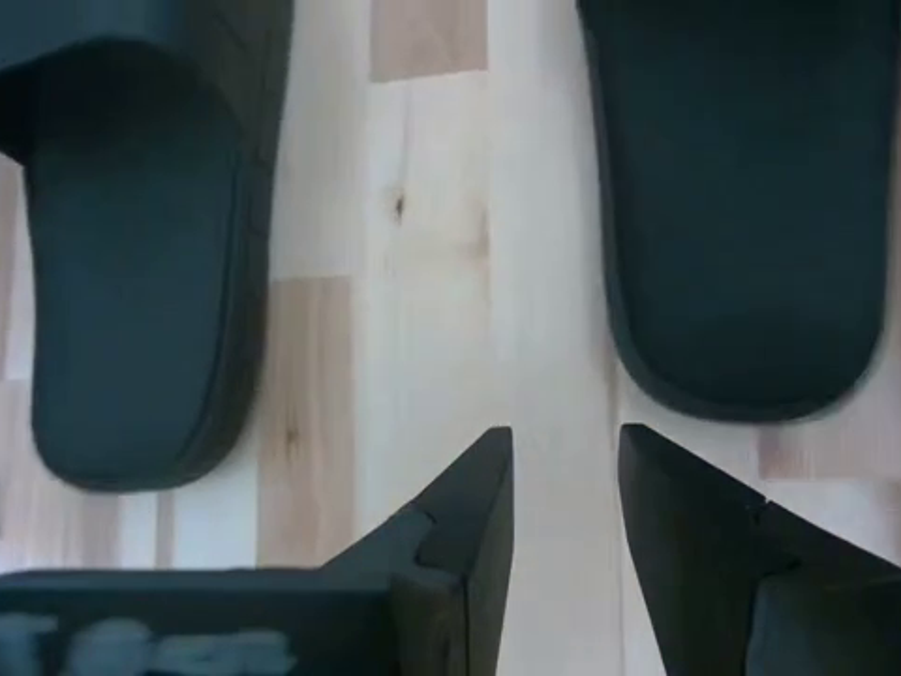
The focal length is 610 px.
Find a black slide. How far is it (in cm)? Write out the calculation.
Pixel: (748, 85)
Edges: (603, 211), (888, 211)
Size in pixels = 888 - 603 = 285 px
Actual size ≈ 8.0 cm
Distance from the camera = focal length · actual size / size in pixels = 610 · 8.0 / 285 = 17.1 cm
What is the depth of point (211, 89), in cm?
19.7
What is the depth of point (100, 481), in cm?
20.3
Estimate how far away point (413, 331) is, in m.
0.223
